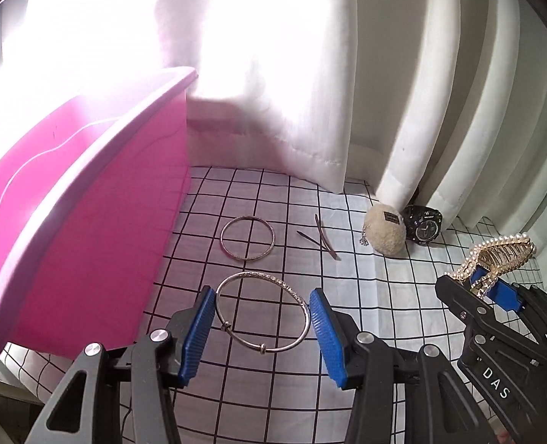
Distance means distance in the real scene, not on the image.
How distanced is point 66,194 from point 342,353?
0.462 ft

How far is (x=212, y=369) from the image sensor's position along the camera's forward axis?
0.632 ft

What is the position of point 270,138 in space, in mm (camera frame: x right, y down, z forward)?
(-4, -134, 359)

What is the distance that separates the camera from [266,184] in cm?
37.6

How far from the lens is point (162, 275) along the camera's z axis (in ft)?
0.841

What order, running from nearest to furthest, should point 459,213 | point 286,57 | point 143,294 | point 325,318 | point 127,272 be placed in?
point 325,318 → point 127,272 → point 143,294 → point 286,57 → point 459,213

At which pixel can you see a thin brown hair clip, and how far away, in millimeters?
(323,238), 310 millimeters

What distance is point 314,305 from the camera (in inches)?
4.22

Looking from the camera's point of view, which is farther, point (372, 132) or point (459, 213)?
point (459, 213)

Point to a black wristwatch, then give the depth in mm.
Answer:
[423, 228], 302 mm

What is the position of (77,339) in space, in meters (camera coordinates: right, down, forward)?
(-0.136, 0.080, 0.103)

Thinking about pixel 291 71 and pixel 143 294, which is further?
pixel 291 71

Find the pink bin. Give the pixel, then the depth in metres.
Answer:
(84, 222), 0.111 metres

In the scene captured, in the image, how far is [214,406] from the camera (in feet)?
0.548

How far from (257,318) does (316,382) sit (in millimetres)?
94

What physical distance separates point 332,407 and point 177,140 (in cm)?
34.5

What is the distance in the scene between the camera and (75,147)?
0.878 feet

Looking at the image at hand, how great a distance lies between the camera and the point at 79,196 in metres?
0.091

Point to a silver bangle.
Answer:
(263, 312)

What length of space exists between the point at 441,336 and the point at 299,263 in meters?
0.224

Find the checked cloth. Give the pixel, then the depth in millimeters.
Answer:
[407,306], 251 millimeters

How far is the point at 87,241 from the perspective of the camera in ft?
0.384

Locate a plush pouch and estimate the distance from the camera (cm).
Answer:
[385, 232], 28.1 cm
